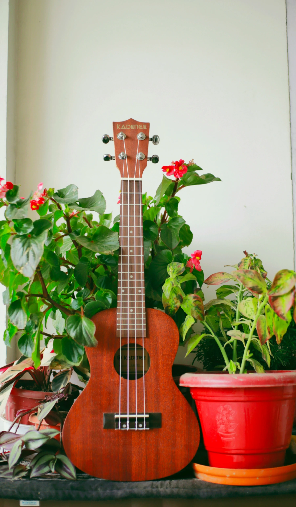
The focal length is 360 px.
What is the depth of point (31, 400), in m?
0.877
